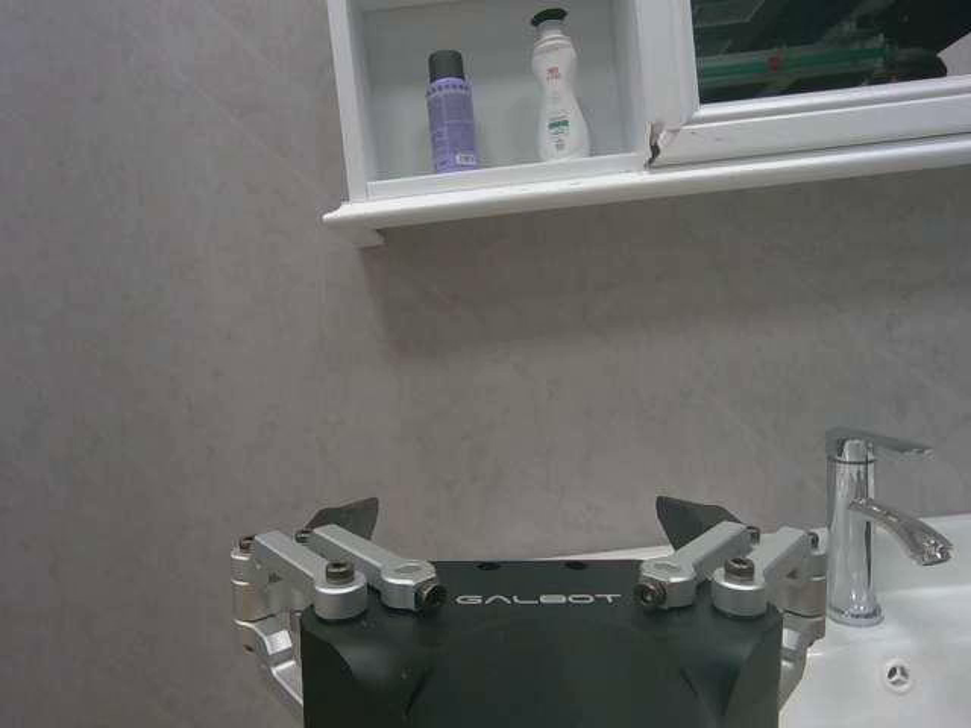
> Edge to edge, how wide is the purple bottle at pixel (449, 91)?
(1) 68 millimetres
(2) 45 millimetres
(2) 45 millimetres
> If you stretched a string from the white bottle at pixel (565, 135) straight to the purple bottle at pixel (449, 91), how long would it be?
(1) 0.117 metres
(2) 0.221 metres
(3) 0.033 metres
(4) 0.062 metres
(1) 0.117 metres
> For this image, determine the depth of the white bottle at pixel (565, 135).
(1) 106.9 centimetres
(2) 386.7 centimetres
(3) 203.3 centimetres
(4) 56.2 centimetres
(4) 56.2 centimetres
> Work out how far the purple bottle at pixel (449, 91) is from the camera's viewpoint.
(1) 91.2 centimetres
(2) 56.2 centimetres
(2) 56.2 centimetres
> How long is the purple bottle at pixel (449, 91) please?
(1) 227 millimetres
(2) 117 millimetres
(2) 117 millimetres
